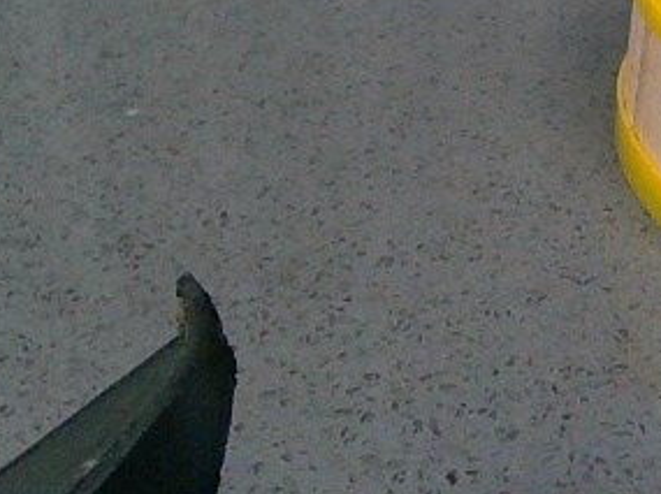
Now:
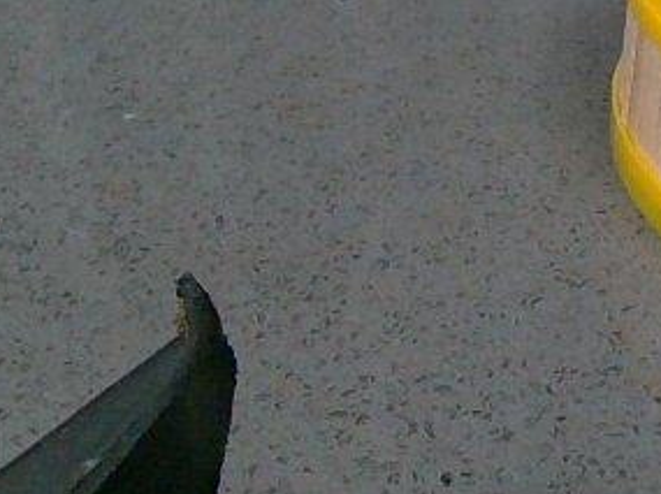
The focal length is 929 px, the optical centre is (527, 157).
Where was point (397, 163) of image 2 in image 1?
[402, 160]
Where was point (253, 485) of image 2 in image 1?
[258, 483]
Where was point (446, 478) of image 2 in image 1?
[451, 477]
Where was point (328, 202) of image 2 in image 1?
[332, 199]
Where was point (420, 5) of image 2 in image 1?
[425, 2]
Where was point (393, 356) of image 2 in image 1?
[397, 353]
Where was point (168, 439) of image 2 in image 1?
on the gripper
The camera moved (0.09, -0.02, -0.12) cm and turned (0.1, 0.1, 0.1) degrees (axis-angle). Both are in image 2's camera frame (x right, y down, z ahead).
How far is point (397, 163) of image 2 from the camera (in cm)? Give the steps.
Match in image 1: (402, 160)
Lens distortion: small
With the camera's turn undone = (402, 160) rotated by (-0.1, -0.1, -0.1) degrees = (400, 162)
Disparity in x = 400 - 397 = 3 px, too small to triangulate
Depth: about 28.4 cm
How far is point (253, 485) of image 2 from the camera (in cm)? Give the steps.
Match in image 1: (258, 483)
Lens distortion: small
With the camera's turn undone = (258, 483) rotated by (-0.1, -0.1, -0.1) degrees = (257, 485)
Disparity in x = 257 - 253 = 4 px, too small to triangulate
Depth: about 18.2 cm
